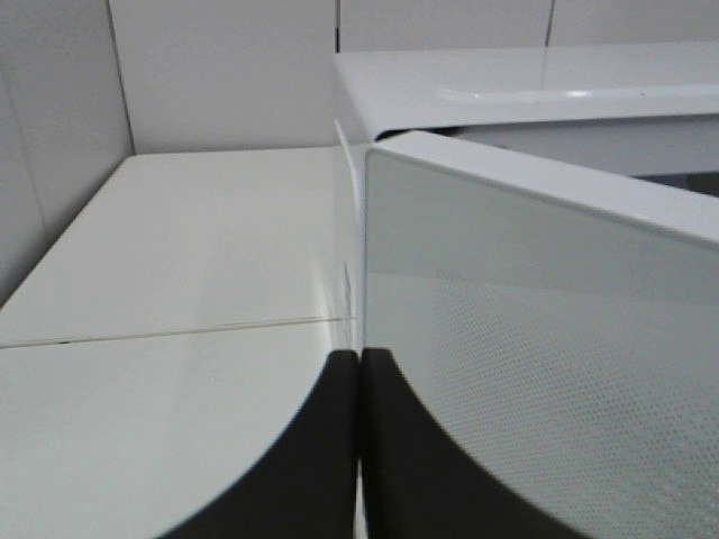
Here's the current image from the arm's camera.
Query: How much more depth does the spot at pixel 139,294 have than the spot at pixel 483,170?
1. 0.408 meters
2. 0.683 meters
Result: 1.
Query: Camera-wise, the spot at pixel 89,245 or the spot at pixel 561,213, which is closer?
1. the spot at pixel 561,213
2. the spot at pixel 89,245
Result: 1.
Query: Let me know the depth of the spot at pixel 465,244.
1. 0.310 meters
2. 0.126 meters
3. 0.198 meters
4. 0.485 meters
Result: 3.
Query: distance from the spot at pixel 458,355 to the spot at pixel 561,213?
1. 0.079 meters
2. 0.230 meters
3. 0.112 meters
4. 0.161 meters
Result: 1.
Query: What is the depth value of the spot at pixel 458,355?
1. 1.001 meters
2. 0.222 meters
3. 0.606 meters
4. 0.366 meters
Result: 2.
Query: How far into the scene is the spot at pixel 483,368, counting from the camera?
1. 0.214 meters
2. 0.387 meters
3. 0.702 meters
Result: 1.
